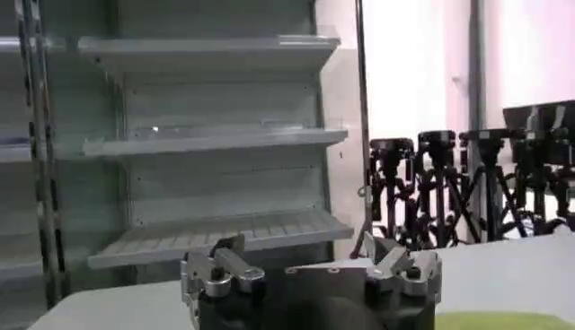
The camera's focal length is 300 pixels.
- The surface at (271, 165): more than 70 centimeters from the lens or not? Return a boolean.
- True
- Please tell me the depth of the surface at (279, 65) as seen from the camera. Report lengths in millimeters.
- 1268 millimeters.
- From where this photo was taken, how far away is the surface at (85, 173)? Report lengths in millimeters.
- 975 millimeters.
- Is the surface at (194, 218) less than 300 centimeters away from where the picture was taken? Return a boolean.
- True
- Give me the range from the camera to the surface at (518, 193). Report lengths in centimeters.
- 128.2 centimeters.
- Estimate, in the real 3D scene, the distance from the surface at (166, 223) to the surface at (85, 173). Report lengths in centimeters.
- 40.7 centimeters.
